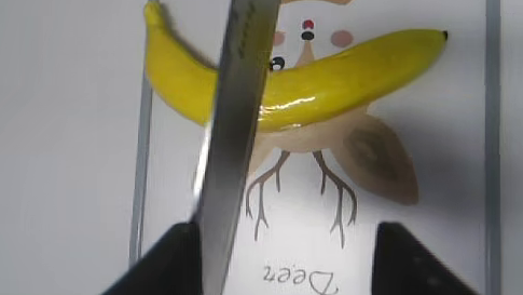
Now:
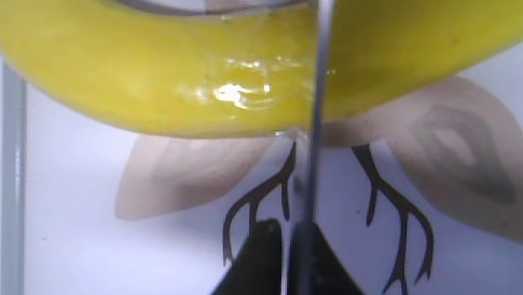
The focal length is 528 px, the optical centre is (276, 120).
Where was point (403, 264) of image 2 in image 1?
[341, 215]
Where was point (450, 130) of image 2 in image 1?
[363, 142]
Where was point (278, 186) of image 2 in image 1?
[274, 174]
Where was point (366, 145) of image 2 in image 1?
[319, 151]
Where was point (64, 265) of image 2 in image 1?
[165, 216]
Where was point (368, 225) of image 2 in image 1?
[321, 194]
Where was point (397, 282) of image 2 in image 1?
[337, 226]
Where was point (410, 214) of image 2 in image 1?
[343, 188]
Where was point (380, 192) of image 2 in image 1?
[327, 176]
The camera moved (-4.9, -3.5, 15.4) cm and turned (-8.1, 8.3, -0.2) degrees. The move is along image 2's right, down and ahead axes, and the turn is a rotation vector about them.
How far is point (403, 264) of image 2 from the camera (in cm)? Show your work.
In image 1: (341, 215)
Lens distortion: small
Without the rotation = (341, 215) rotated by (8.1, -8.3, 0.2) degrees = (263, 139)
Parallax in x = 263 - 403 = -140 px
Pixels from centre = 263 - 276 = -13 px
Depth = (focal length * move right - pixels from centre * move ahead) / parallax = (528 * (-4.9) - (-13) * 15.4) / (-140) = (-2587.2 - (-200.2)) / (-140) = -2387 / (-140) = 17.1 cm
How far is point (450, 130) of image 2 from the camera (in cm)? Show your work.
In image 1: (363, 142)
Lens distortion: small
Without the rotation = (363, 142) rotated by (8.1, -8.3, 0.2) degrees = (286, 67)
Parallax in x = 286 - 450 = -164 px
Pixels from centre = 286 - 276 = 10 px
Depth = (focal length * move right - pixels from centre * move ahead) / parallax = (528 * (-4.9) - 10 * 15.4) / (-164) = (-2587.2 - 154) / (-164) = -2741.2 / (-164) = 16.7 cm
